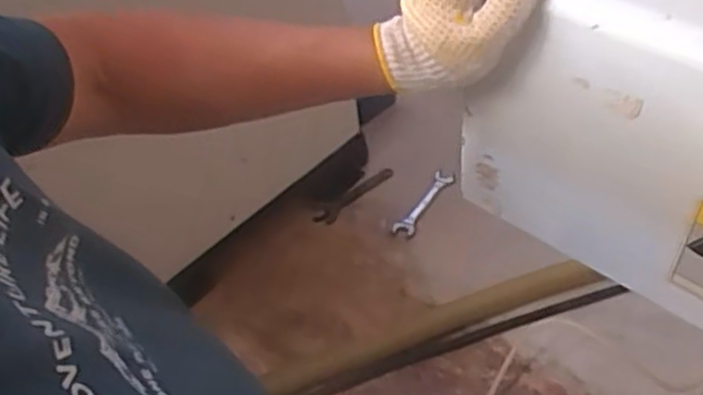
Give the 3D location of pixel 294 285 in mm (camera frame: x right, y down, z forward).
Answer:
(-139, 213, 1788)

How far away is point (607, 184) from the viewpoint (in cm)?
52.6

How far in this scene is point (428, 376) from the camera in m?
1.611

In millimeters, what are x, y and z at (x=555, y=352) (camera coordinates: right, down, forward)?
(441, 336, 1594)

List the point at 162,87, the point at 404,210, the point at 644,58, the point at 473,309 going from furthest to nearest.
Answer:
the point at 404,210 > the point at 473,309 > the point at 162,87 > the point at 644,58

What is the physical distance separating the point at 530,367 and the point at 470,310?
0.628ft

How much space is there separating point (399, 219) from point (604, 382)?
627 mm

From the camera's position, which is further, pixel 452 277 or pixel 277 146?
pixel 452 277

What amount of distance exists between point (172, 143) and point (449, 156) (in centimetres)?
76.8

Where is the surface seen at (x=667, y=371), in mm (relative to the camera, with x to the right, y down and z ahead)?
(644, 354, 1501)

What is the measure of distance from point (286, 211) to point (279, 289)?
23.1cm

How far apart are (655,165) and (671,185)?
1.7cm

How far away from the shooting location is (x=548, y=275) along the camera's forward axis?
1.686m

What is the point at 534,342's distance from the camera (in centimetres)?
161.2

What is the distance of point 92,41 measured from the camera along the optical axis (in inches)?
19.34

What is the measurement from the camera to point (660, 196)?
1.638 feet

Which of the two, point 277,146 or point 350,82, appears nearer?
point 350,82

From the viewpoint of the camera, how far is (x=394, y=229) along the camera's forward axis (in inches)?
73.44

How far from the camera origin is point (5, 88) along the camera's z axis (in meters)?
0.417

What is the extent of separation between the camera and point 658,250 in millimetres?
534

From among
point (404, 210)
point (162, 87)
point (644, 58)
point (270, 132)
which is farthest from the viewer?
point (404, 210)

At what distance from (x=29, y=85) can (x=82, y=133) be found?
0.091 metres
